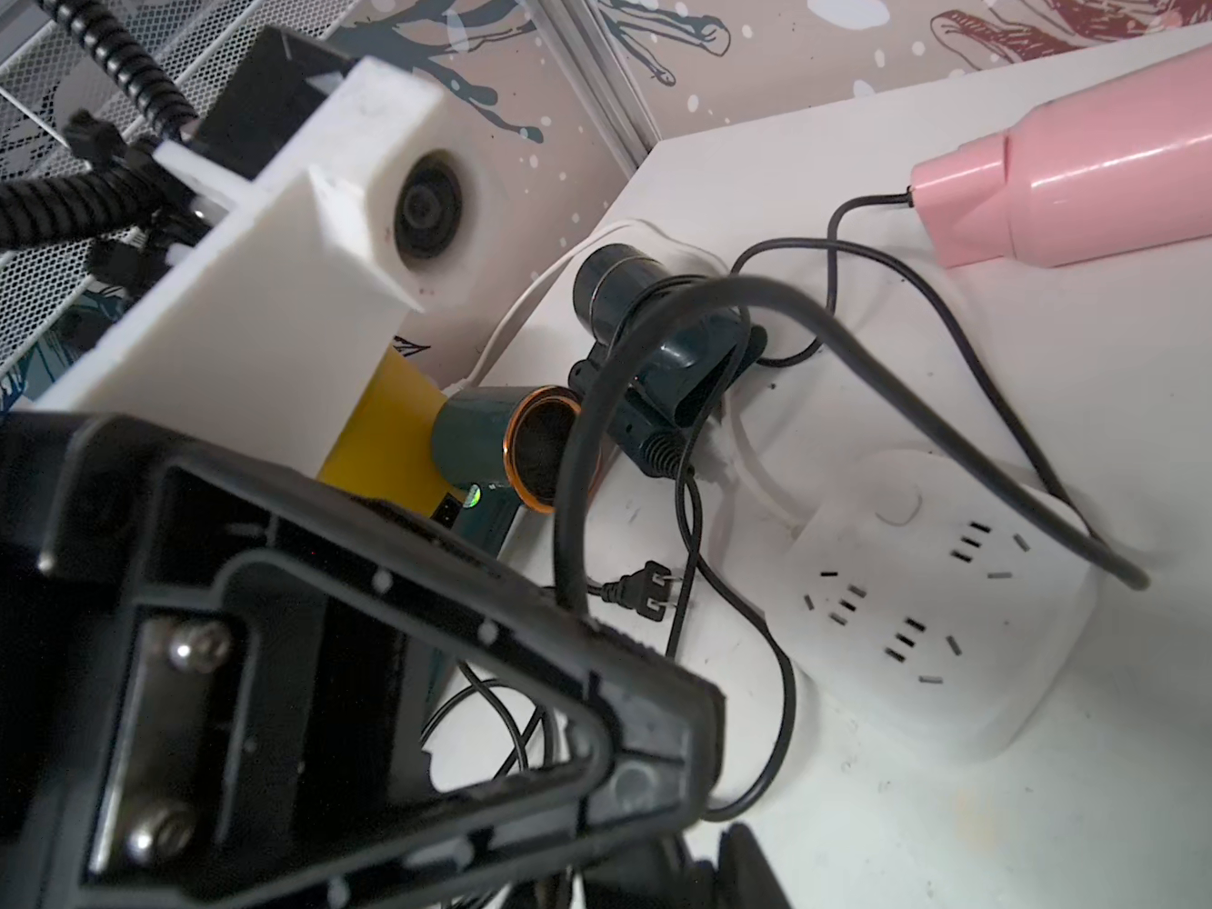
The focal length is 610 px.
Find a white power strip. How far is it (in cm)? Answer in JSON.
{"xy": [928, 609], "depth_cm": 21.9}
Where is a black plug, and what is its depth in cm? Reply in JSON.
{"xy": [643, 590], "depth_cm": 32.0}
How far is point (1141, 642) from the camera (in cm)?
20.5
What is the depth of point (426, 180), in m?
0.114
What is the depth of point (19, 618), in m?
0.074
